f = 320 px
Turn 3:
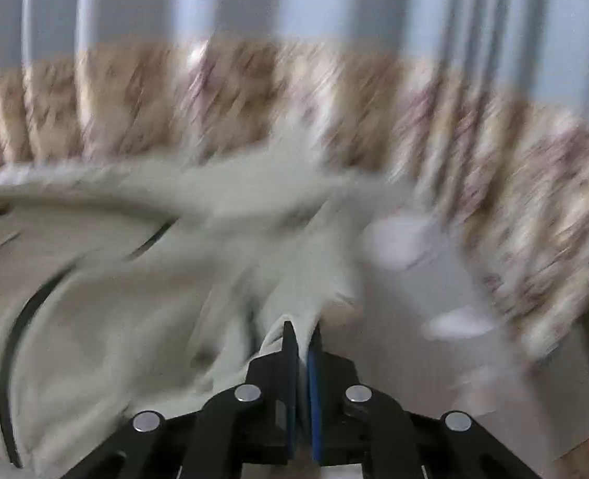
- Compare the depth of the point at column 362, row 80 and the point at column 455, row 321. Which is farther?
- the point at column 362, row 80
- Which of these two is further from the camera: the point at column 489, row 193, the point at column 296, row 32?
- the point at column 489, row 193
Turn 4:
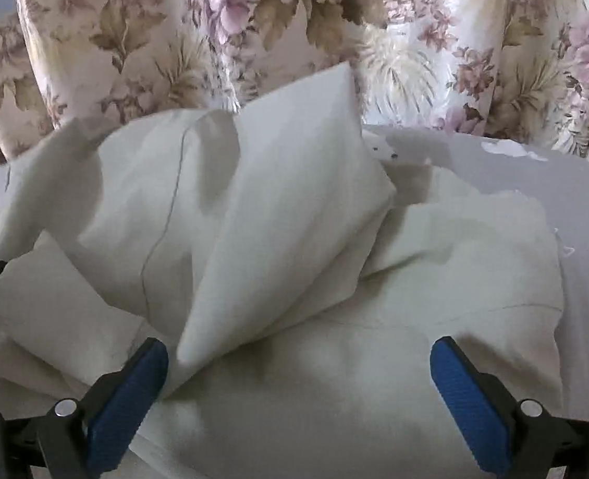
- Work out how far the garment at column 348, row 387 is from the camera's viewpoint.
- 0.12 meters
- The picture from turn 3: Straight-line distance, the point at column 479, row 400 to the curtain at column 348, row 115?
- 0.54 meters
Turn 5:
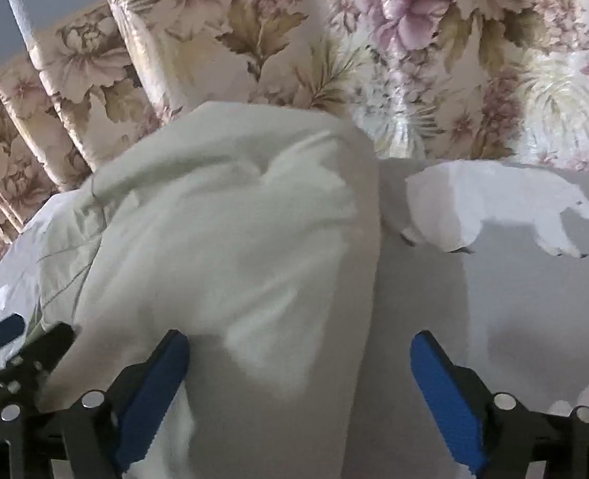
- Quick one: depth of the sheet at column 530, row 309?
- 0.15 meters
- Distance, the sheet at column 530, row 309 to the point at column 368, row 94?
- 0.29 meters
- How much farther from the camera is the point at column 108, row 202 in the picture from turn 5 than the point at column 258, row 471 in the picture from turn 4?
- 0.09 meters
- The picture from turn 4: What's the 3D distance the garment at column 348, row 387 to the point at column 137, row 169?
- 0.18 meters
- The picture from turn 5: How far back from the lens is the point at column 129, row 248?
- 0.16 meters
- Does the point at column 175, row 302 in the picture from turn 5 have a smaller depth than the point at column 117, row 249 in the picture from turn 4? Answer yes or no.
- yes
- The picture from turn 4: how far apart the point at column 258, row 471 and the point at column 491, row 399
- 0.09 meters
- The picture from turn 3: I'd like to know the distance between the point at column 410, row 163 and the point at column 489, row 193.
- 0.26 meters
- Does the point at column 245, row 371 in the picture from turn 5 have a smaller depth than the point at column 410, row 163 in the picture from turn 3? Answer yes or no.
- yes
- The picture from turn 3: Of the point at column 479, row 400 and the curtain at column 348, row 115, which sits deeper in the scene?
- the curtain at column 348, row 115
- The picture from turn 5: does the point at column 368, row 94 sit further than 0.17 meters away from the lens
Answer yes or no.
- yes
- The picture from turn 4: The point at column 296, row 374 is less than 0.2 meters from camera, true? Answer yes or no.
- yes
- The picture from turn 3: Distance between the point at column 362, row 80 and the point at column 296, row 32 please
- 0.17 meters
